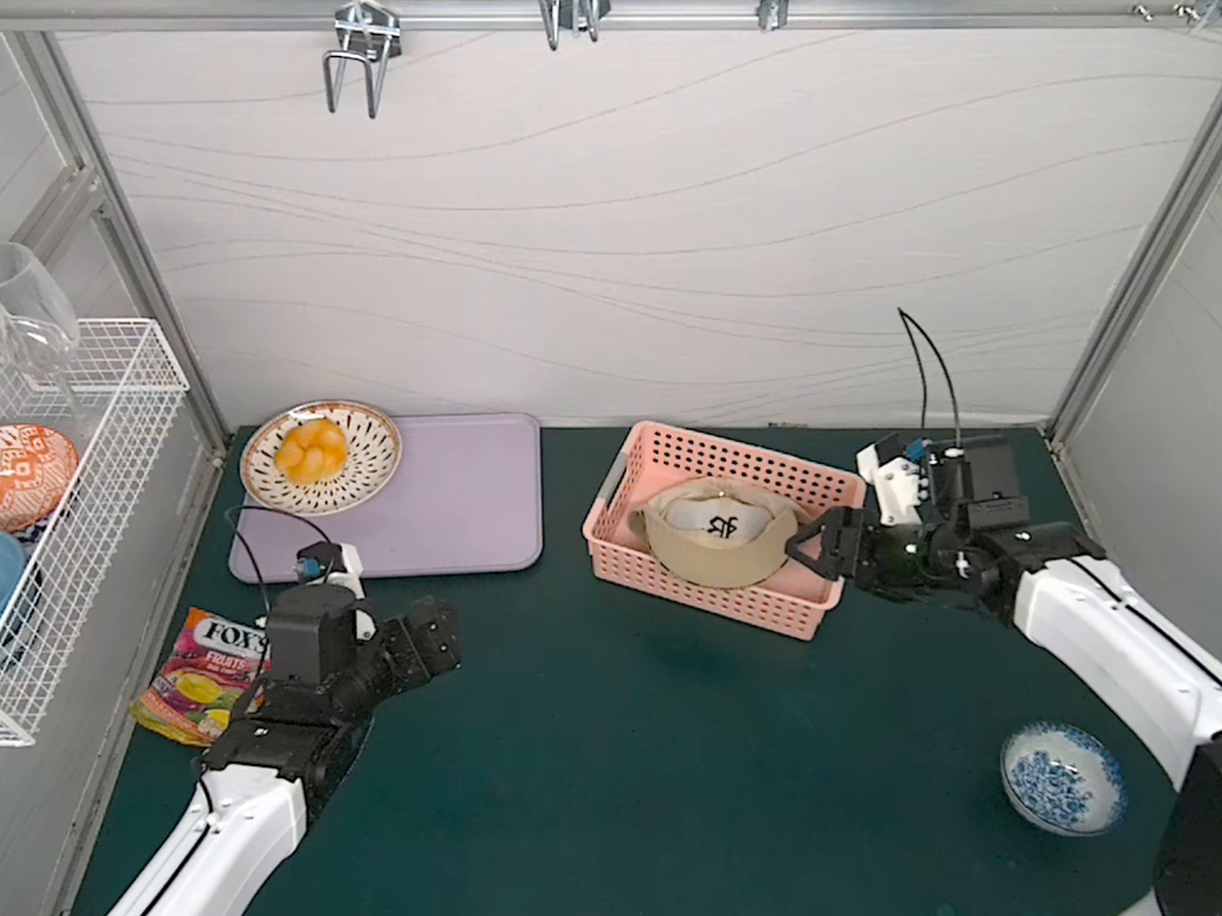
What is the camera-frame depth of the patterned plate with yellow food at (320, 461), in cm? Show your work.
Opposite edges: (240, 461), (401, 461)
Physical size: about 20.6 cm
Size in the image = 401 - 240 = 161 px
Focal length: about 890 px
Depth = focal length * physical size / size in the image = 890 * 20.6 / 161 = 113.9 cm
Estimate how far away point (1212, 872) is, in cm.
46.4
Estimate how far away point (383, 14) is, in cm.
79.1
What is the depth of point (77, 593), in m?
0.655
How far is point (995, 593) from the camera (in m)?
0.645
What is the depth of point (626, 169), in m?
0.976
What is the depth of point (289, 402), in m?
1.211
